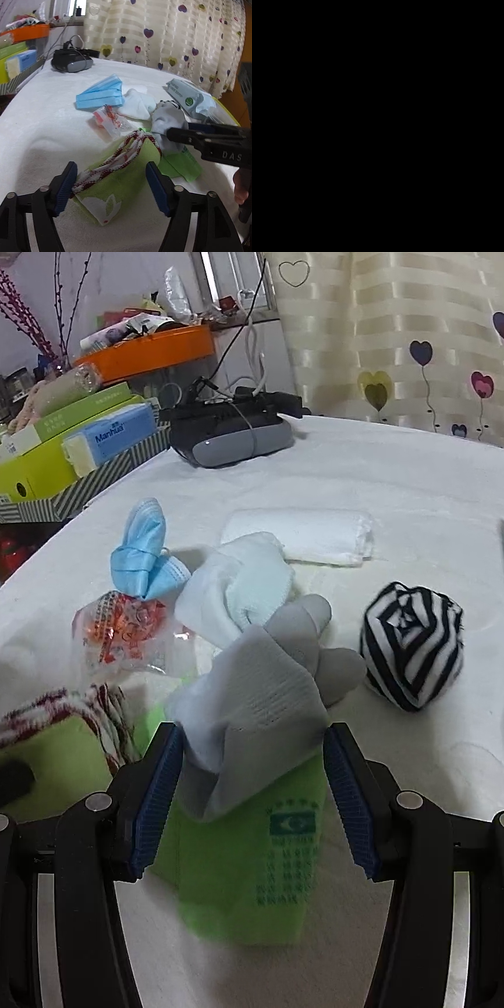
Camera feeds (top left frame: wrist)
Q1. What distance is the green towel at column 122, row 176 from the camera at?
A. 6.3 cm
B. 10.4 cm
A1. B

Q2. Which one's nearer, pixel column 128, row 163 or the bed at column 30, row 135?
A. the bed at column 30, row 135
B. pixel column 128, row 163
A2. B

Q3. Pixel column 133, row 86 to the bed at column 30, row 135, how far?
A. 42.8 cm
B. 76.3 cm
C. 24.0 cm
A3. C

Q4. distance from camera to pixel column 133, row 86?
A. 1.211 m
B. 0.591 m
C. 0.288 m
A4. C

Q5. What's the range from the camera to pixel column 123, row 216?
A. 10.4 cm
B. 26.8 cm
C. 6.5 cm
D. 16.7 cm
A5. A

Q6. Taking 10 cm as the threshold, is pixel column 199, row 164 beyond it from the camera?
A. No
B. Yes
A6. B

